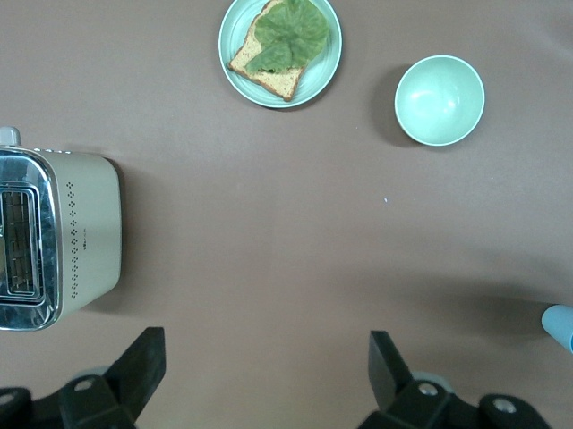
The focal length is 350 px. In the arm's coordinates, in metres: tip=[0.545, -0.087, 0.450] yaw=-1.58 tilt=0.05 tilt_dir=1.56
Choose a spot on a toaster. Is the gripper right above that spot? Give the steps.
Toaster: at (64, 238)
Going straight down, the gripper lands at: (296, 231)
Gap right in the image ~ -0.306 m
Gap up in the image ~ 0.016 m (measured parallel to the ground, though from here the point appears below the landing spot)
Image right, in the arm's axes = (cos(yaw), sin(yaw)) = (cos(-1.58), sin(-1.58)) = (-0.009, -1.000)
Image up, in the arm's axes = (-sin(yaw), cos(yaw)) = (1.000, -0.009)
Move = gap right * image right + gap up * image up = -0.306 * (-0.009, -1.000) + 0.016 * (1.000, -0.009) = (0.019, 0.306) m
Target = tip + move = (0.545, -0.087) + (0.019, 0.306) = (0.564, 0.219) m
Length of the move = sqrt(0.019**2 + 0.306**2) = 0.307 m
Lined up (within 0.02 m)? 0.307 >= 0.02, so no
